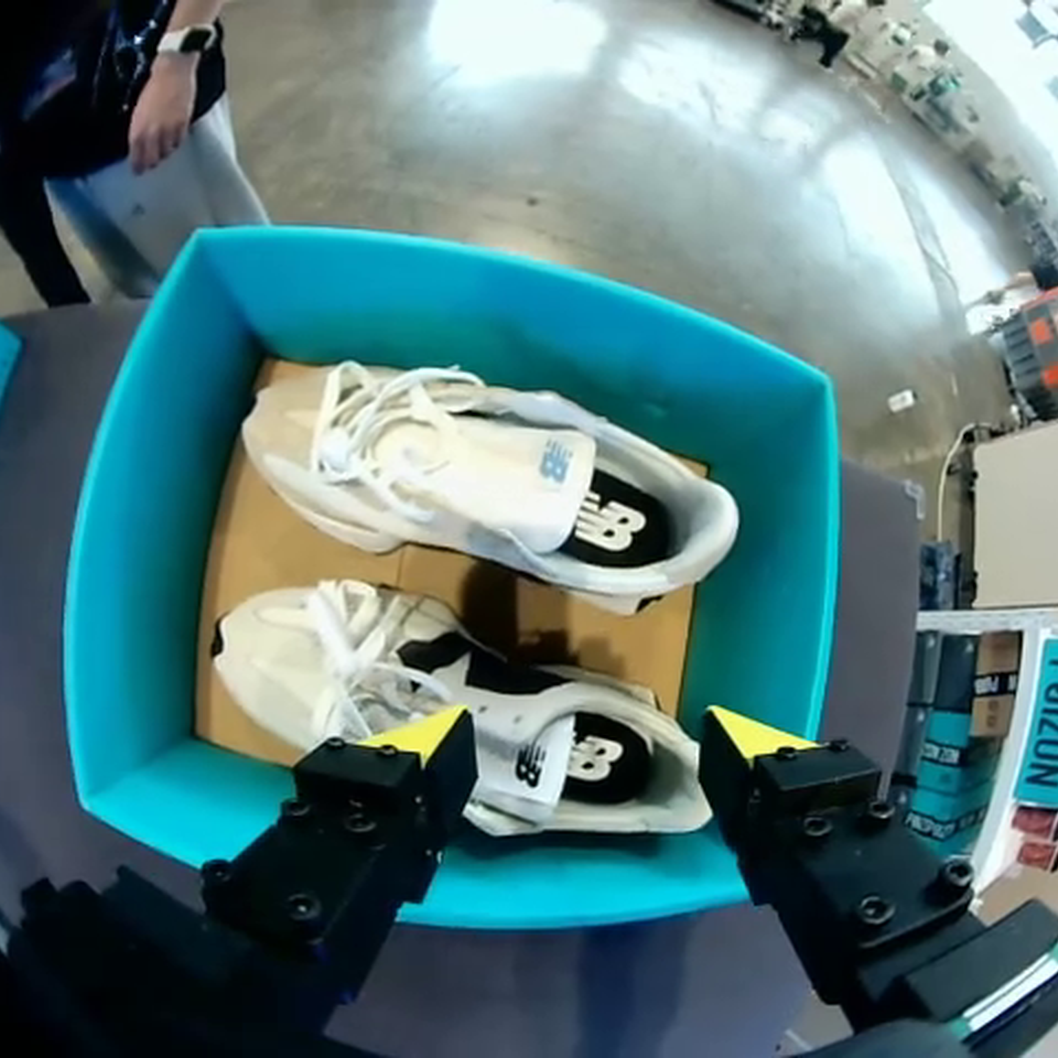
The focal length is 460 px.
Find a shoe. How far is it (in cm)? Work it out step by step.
Pixel: (435, 457)
Edge pixels: (471, 555), (511, 390)
Size in pixels = sqrt((511 - 471)^2 + (555 - 390)^2) = 170 px
True size ≈ 8.2 cm
Depth = focal length * true size / size in pixels = 460 * 8.2 / 170 = 22.2 cm
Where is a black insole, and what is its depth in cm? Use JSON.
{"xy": [627, 527], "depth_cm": 27.9}
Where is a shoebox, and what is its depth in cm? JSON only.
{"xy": [768, 607], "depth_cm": 25.6}
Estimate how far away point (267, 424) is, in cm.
20.4
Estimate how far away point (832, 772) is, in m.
0.067
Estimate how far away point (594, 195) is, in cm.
131.9
